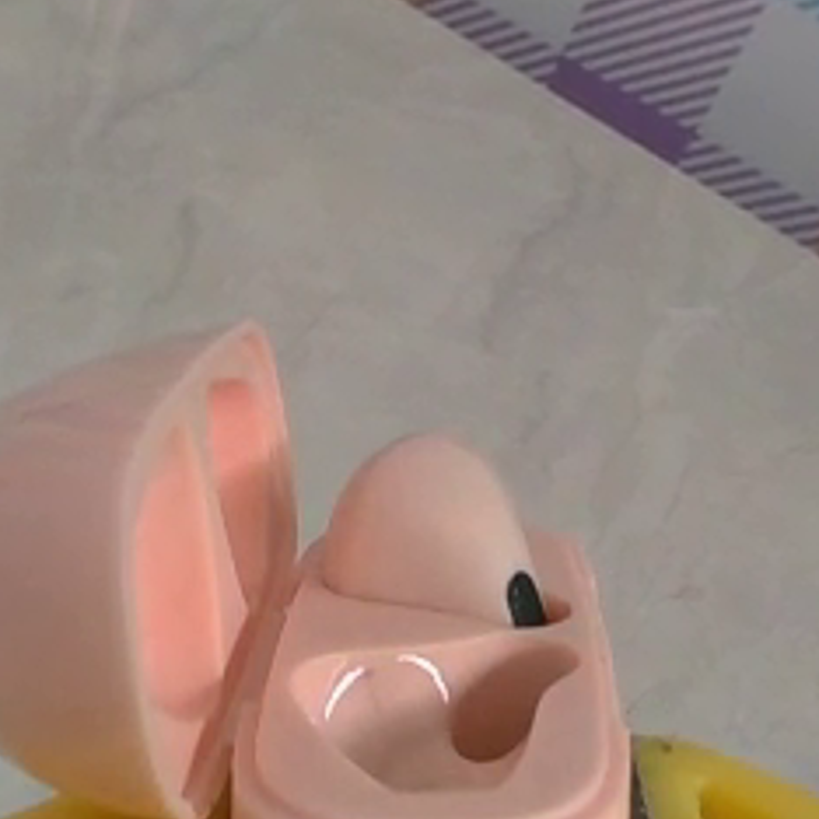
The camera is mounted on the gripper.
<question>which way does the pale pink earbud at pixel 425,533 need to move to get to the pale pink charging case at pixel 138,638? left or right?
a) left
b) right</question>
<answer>a)</answer>
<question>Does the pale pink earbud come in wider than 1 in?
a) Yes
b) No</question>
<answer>b)</answer>
